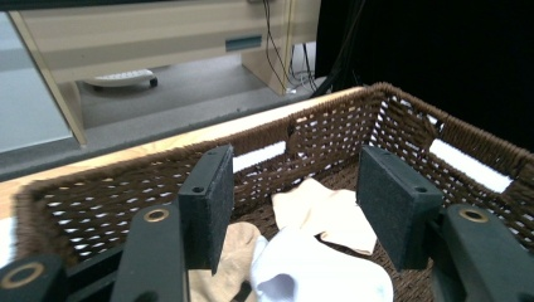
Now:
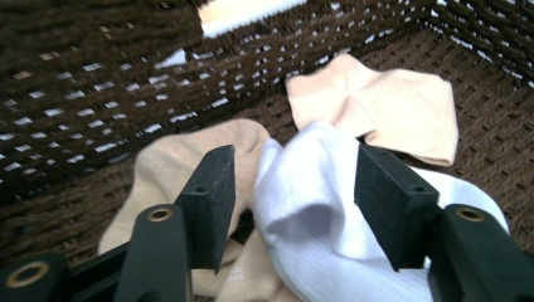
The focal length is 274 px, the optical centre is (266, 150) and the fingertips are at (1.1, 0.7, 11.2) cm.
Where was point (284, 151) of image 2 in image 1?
[269, 243]
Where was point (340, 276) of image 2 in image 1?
out of view
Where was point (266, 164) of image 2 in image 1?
[258, 252]
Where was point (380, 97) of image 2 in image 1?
[331, 209]
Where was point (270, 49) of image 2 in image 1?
[262, 179]
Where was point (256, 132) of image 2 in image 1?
[252, 231]
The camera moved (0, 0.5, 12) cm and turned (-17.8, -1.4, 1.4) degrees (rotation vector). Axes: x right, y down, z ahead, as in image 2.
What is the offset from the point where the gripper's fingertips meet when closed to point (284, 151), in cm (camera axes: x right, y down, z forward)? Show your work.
In image 1: (269, 243)
Lens distortion: small
Without the rotation = (269, 243) rotated by (17.8, 1.4, -1.4) degrees = (277, 154)
Shift in x = 277 - 284 = -7 px, too small to triangulate
Depth by eye ≈ 13.7 cm
Right of the camera = (x - centre x) * depth / focal length = (284 - 266) * 13.7 / 274 = 0.9 cm
Down from the camera = (y - centre y) * depth / focal length = (151 - 150) * 13.7 / 274 = 0.0 cm
Offset = (right, down, depth) - fingertips = (0.9, 0.0, 13.7) - (1.1, 0.7, 11.2) = (-0.2, -0.7, 2.5) cm
Between the fingers? no
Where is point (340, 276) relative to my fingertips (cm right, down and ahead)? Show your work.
In image 1: out of view, so can't triangulate
Depth by eye ≈ 12.0 cm
Right of the camera = (x - centre x) * depth / focal length = (340 - 266) * 12.0 / 274 = 3.2 cm
Down from the camera = (y - centre y) * depth / focal length = (276 - 150) * 12.0 / 274 = 5.5 cm
Offset = (right, down, depth) - fingertips = (3.2, 5.5, 12.0) - (1.1, 0.7, 11.2) = (2.1, 4.8, 0.8) cm
Between the fingers? no
